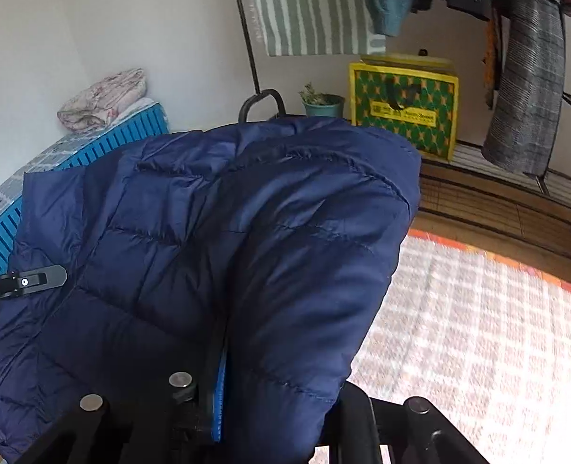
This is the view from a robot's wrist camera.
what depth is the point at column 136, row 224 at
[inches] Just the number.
7.6

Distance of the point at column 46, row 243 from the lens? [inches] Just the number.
7.1

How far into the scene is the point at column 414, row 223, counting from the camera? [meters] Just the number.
0.964

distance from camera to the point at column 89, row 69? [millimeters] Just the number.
1840

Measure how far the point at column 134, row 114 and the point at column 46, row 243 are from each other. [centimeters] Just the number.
188.5

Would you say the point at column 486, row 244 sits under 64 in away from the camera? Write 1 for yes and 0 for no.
1

